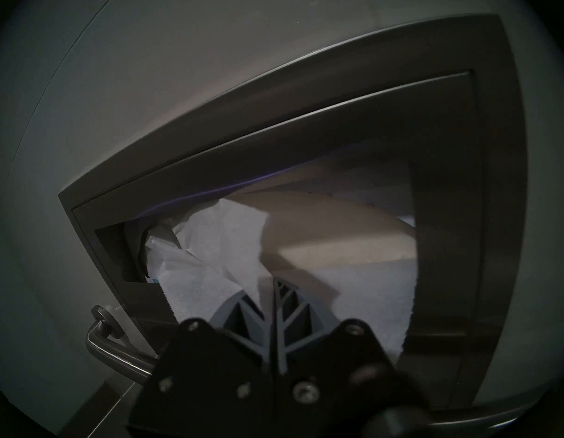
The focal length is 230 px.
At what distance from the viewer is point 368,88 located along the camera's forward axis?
0.325 ft

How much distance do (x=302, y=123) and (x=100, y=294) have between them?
43.0cm

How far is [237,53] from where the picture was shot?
0.381 feet

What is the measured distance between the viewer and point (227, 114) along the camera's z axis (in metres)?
0.13

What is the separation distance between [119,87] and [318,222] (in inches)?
7.31

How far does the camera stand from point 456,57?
0.261 ft

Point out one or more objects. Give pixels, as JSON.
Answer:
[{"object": "sheet", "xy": [218, 249]}]

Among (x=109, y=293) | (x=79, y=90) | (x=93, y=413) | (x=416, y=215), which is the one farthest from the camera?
(x=93, y=413)

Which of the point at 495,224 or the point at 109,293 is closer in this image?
the point at 495,224

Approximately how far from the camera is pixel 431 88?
90mm

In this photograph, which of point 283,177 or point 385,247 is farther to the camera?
point 385,247

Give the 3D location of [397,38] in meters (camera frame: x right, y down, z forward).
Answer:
(0.051, -0.079, 0.086)

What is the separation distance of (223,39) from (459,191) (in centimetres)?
15.0

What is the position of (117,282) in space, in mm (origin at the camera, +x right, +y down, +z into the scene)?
(-221, 86, 275)

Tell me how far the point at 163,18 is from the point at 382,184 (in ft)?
0.57

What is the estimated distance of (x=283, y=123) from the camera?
11.9cm

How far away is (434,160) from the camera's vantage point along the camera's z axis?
0.10m

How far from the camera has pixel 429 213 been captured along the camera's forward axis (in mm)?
114
